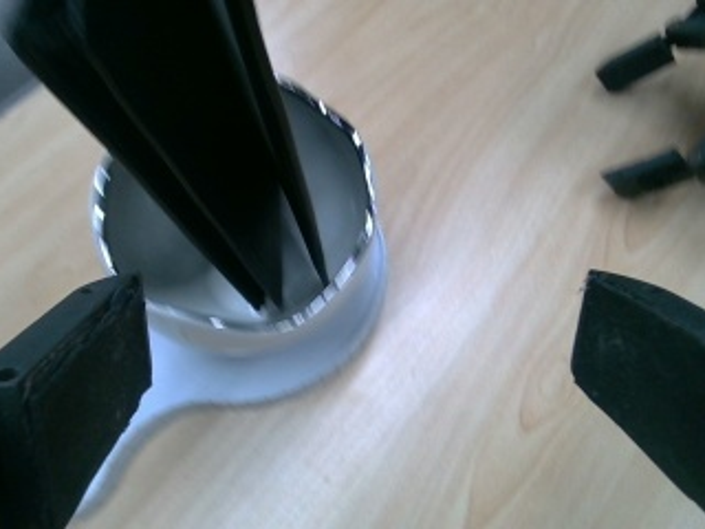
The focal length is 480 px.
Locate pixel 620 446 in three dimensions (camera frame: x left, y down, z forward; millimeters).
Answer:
(-126, 86, 238)

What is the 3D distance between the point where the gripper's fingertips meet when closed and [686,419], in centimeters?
6.5

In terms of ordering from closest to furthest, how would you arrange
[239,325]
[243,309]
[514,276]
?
[239,325], [243,309], [514,276]

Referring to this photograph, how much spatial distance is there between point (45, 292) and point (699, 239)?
402 millimetres

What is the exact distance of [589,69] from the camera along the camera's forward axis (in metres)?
0.366

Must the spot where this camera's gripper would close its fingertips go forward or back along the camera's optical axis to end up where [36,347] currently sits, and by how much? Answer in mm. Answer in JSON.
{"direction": "back", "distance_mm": 51}

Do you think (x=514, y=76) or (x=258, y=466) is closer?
(x=258, y=466)

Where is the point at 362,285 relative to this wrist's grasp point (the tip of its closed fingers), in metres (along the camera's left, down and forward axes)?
(-0.006, 0.004, 0.158)

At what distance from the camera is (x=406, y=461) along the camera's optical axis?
0.238 m

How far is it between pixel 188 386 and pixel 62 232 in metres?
0.164

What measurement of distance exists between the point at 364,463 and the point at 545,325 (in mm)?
123

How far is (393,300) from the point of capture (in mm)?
282

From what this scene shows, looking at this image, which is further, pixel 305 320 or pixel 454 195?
pixel 454 195

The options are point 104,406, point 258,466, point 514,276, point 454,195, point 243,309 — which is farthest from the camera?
point 454,195

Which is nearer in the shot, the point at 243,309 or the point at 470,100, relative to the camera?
the point at 243,309

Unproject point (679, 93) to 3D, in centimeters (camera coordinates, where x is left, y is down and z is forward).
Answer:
(-22.3, -11.7, 34.8)

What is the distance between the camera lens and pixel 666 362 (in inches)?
3.06

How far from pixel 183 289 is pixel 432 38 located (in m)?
0.289

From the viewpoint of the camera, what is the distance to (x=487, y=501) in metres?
0.228

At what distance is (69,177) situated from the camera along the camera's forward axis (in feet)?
1.134

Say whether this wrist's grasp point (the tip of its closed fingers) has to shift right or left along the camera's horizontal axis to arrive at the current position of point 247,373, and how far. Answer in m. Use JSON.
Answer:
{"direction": "left", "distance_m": 0.055}

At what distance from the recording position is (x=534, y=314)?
0.897 ft

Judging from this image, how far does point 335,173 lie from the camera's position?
25.7cm

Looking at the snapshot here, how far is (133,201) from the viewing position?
0.739 ft

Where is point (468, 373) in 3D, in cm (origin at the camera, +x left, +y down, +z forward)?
(-6.0, 5.8, 25.9)

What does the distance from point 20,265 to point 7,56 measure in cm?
145.7
